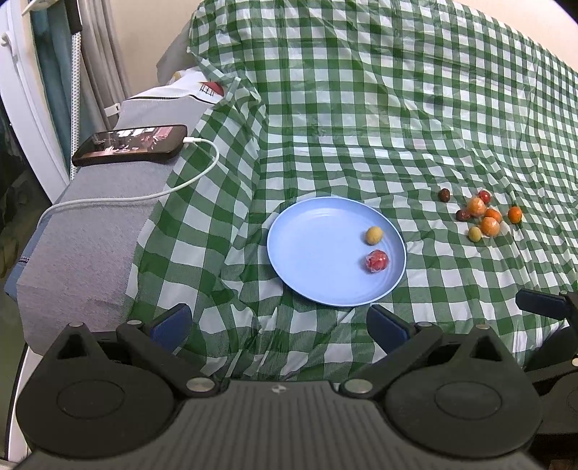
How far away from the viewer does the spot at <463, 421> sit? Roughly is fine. It's 38 millimetres away.
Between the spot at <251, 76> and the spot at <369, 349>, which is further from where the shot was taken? The more distant is the spot at <251, 76>.
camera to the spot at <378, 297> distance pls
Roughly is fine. Looks like 319 millimetres.
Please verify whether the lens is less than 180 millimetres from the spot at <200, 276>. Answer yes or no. No
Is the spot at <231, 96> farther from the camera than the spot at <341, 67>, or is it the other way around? Farther: the spot at <341, 67>
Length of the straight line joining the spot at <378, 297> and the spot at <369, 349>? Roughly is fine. About 67 millimetres apart.
